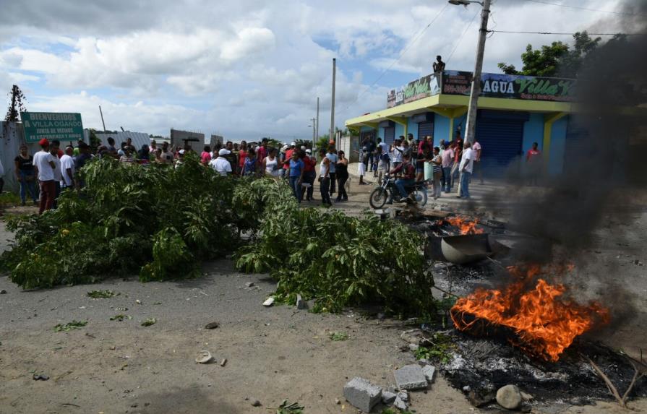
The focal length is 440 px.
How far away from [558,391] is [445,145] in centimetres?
1430

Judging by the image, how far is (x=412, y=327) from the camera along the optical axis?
4.91 metres

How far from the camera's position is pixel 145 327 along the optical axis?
15.9ft

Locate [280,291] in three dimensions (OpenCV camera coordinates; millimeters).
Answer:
(-559, 1109, 5816)

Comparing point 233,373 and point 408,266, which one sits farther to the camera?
point 408,266

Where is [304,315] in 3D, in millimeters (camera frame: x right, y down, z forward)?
(-221, 1277, 5223)

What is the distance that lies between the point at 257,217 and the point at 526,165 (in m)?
4.27

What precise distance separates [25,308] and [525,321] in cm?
563

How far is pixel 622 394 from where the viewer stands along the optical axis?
3.71m

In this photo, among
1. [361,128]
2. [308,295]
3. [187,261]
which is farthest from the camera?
[361,128]

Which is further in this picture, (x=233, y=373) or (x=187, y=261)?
(x=187, y=261)

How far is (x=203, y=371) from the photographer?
12.9ft

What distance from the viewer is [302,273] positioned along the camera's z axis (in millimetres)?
5801

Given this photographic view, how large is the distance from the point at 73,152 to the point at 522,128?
58.8 feet

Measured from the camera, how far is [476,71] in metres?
13.3

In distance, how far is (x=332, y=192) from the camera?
15523 millimetres

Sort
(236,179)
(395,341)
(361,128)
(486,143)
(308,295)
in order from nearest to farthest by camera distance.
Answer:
1. (395,341)
2. (308,295)
3. (236,179)
4. (486,143)
5. (361,128)

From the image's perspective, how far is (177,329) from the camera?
4.81 meters

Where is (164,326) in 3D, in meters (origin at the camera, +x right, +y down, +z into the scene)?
(-1.75, 1.32, 4.88)

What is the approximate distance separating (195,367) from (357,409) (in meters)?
1.53

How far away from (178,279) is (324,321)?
100 inches

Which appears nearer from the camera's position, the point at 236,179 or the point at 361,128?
the point at 236,179

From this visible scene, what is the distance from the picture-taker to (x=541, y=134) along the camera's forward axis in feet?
66.0
